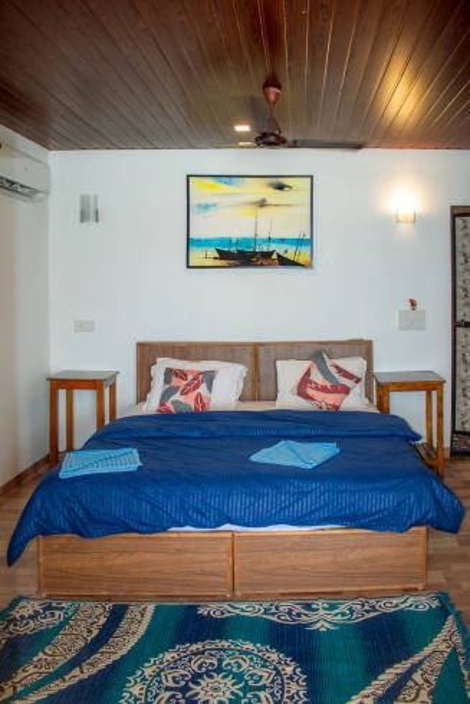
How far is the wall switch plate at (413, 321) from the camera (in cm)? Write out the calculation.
Edges: (397, 320), (425, 320)
True size ~ 21.6 cm
Apparent size = 425 - 397 = 28 px
Focal length ~ 590 px
Depth = focal length * true size / apparent size = 590 * 21.6 / 28 = 455.1 cm
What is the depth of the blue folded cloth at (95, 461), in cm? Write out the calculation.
Edges: (60, 466), (140, 458)
True size ~ 37.7 cm
Apparent size = sqrt((140 - 60)**2 + (466 - 458)**2) = 80 px
Depth = focal length * true size / apparent size = 590 * 37.7 / 80 = 278.0 cm
